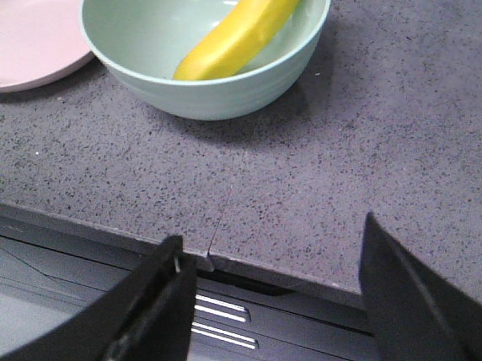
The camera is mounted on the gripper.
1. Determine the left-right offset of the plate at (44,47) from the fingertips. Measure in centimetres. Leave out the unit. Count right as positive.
-23.5
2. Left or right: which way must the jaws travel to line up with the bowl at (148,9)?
left
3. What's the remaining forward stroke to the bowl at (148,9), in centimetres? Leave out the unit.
31.2
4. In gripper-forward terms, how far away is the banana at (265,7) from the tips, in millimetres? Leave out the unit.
260
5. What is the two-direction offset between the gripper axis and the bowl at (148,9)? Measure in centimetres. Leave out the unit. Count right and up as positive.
(-11.6, 5.6)
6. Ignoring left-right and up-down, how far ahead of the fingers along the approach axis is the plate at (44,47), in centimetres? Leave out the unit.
34.1
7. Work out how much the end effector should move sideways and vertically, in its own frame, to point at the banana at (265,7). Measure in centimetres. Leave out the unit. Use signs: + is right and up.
(-0.7, 6.0)
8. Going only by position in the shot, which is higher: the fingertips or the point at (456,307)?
the fingertips
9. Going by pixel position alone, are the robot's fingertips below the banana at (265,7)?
yes
